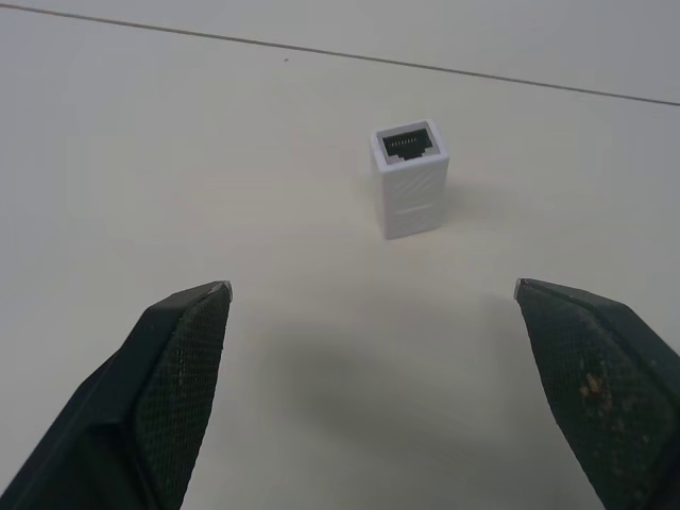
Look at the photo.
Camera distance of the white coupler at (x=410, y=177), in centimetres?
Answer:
12.5 cm from the camera.
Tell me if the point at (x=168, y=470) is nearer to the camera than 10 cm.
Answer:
Yes
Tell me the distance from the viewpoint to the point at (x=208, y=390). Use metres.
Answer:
Its depth is about 0.085 m.
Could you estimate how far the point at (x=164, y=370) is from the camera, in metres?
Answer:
0.064 m, roughly.
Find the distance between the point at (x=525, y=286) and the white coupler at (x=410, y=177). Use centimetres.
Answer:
Just about 4.6 cm.
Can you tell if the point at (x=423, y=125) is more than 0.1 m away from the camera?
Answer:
Yes
